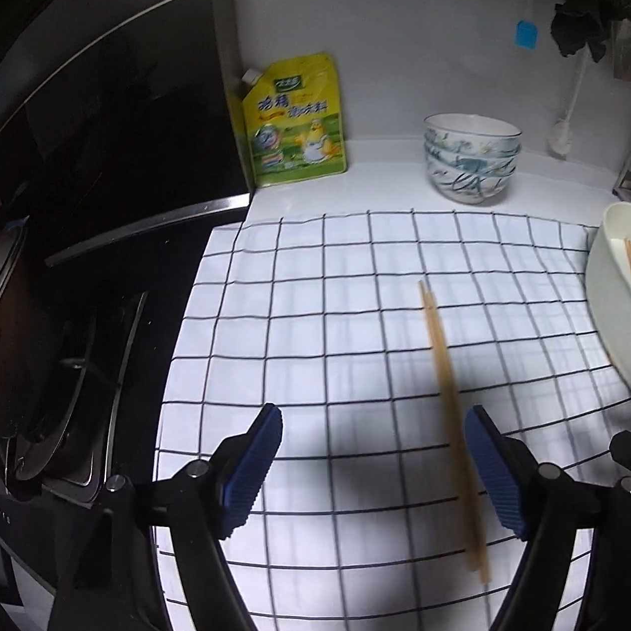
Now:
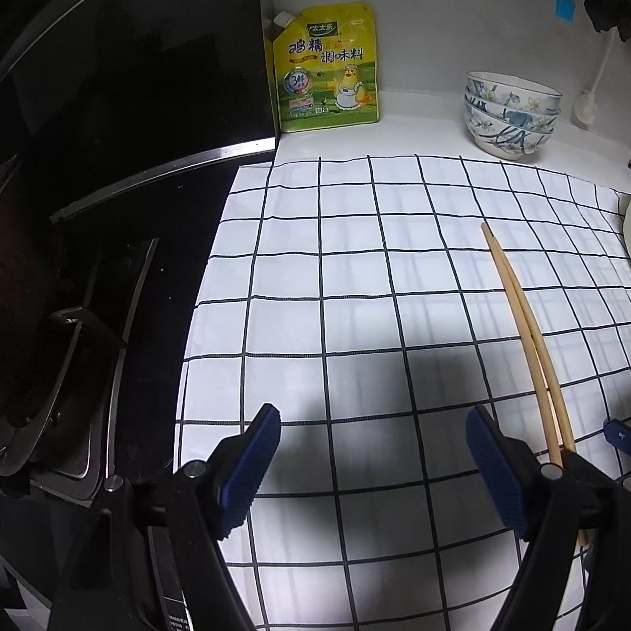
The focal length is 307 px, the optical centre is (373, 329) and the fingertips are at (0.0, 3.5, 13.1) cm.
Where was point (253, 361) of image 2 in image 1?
[210, 408]
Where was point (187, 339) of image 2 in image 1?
[165, 386]
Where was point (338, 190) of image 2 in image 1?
[292, 253]
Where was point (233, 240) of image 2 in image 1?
[202, 303]
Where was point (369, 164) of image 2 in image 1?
[322, 225]
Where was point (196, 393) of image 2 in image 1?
[168, 429]
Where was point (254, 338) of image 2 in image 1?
[212, 389]
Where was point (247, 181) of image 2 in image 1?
[218, 245]
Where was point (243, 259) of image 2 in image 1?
[208, 321]
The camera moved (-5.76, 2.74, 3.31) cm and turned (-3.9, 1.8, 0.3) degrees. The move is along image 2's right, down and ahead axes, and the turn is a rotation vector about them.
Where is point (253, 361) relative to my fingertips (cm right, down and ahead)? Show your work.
Same point in image 1: (210, 408)
Lens distortion: too large to triangulate
Depth by eye ≈ 16.5 cm
Right of the camera ≈ -6.8 cm
Down from the camera ≈ 1.8 cm
Offset = (right, down, depth) − fingertips = (-6.8, 1.8, 16.5) − (0.0, 3.5, 13.1) = (-6.8, -1.7, 3.4) cm
Would the fingertips close on that exact spot? no
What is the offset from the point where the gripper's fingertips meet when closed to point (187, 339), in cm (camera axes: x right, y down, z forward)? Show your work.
Same point in image 1: (165, 386)
Lens distortion: too large to triangulate
Depth by eye ≈ 17.0 cm
Right of the camera ≈ -11.9 cm
Down from the camera ≈ 0.6 cm
Offset = (right, down, depth) − fingertips = (-11.9, 0.6, 17.0) − (0.0, 3.5, 13.1) = (-11.9, -2.9, 3.9) cm
Would the fingertips close on that exact spot? no
